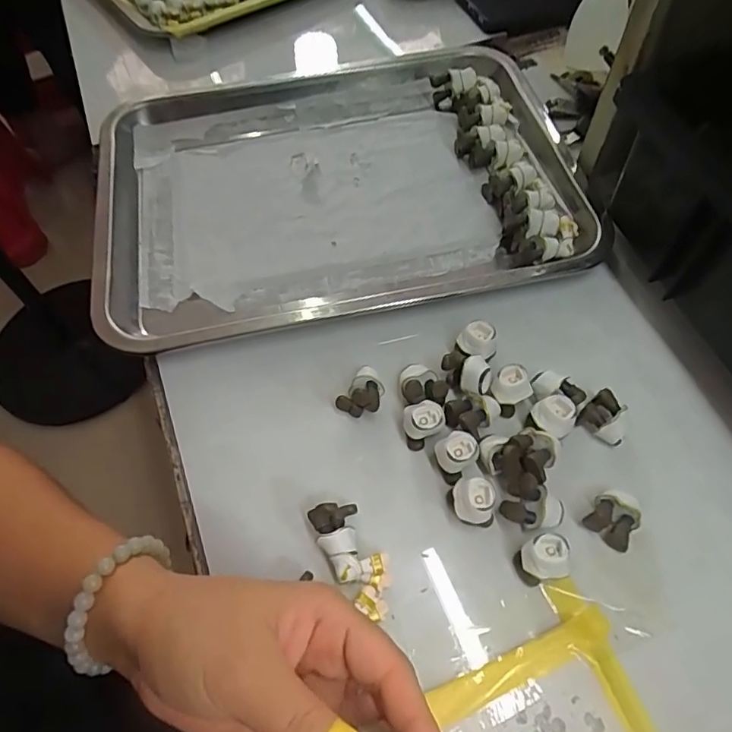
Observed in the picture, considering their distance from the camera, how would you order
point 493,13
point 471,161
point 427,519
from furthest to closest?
point 493,13 → point 471,161 → point 427,519

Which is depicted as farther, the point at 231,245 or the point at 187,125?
the point at 187,125

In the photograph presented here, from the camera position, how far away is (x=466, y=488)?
27.1 centimetres

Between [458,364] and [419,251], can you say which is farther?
[419,251]

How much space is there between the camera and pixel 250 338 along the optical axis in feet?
1.095

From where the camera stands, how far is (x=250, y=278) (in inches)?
14.71

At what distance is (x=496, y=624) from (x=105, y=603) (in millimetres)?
179

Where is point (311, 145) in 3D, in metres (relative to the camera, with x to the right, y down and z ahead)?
(-0.044, -0.180, 0.436)

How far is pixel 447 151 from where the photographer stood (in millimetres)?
423

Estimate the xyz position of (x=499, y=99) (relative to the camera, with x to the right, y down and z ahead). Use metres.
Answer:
(0.109, -0.217, 0.435)

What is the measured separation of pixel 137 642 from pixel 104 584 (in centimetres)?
3.6

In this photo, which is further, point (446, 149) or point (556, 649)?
point (446, 149)

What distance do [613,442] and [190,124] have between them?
412mm

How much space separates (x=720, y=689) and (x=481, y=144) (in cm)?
36.4

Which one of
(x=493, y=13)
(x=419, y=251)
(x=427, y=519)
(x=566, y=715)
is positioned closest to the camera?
(x=566, y=715)

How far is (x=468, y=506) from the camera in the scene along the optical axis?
26.8 cm

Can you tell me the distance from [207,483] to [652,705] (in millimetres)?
245

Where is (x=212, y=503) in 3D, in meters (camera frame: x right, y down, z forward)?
(-0.085, 0.077, 0.296)

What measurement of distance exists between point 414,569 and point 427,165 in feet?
0.985

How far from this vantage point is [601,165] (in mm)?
383

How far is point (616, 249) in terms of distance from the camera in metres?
0.365

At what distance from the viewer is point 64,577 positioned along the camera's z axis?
0.879ft

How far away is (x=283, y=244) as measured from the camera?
38.8cm
